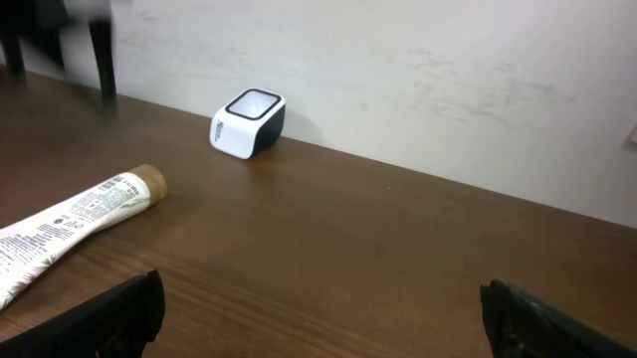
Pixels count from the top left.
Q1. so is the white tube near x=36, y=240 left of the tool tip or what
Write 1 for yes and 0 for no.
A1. 1

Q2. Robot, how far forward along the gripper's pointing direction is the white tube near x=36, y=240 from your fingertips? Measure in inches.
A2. 5.9 inches

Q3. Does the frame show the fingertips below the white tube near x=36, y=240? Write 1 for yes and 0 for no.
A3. 1

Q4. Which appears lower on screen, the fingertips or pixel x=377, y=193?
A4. the fingertips

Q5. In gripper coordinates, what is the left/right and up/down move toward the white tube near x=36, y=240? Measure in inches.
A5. left: 9.3 inches, down: 3.5 inches

